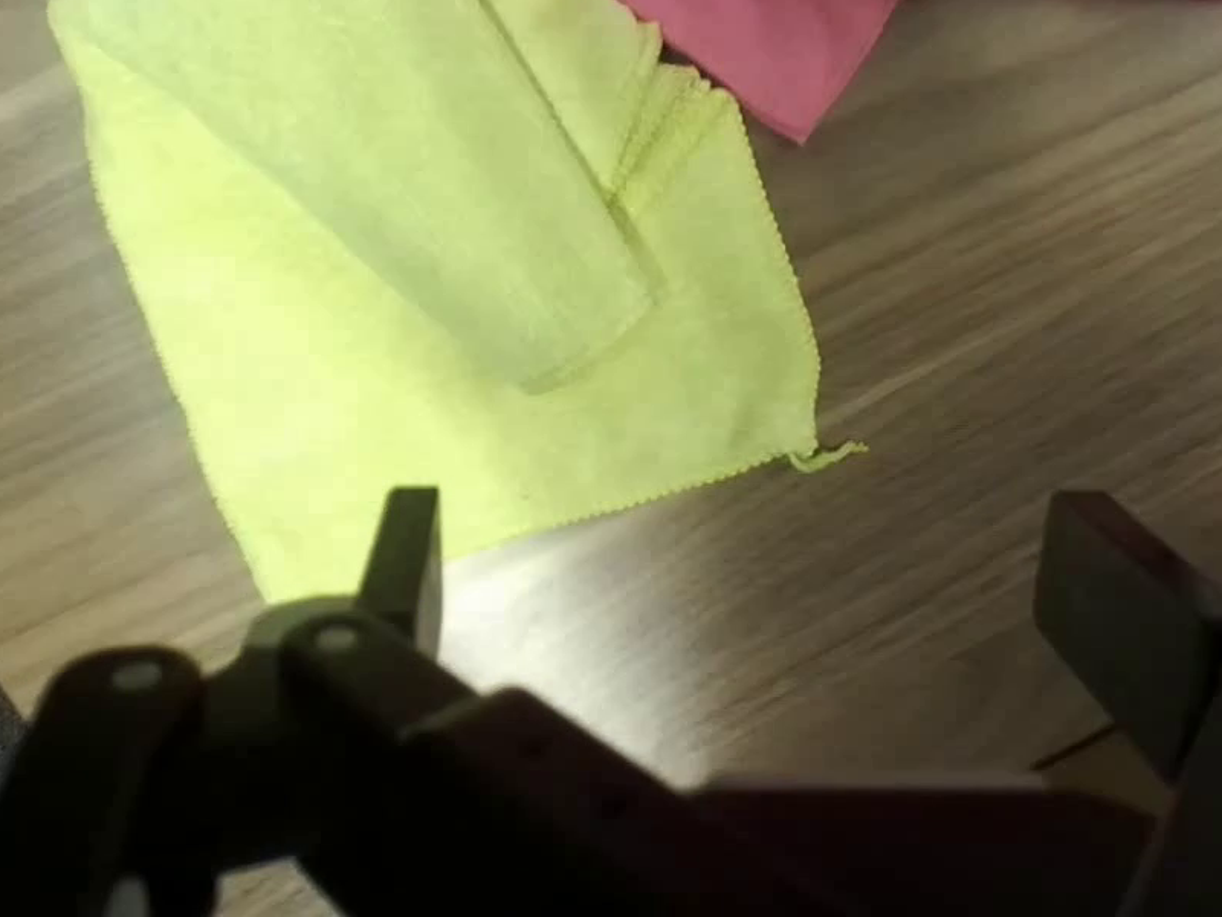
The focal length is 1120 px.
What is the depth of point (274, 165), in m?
0.248
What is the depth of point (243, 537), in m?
0.289
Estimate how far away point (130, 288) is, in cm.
28.9
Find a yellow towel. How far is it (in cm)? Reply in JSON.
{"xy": [443, 231], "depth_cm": 24.6}
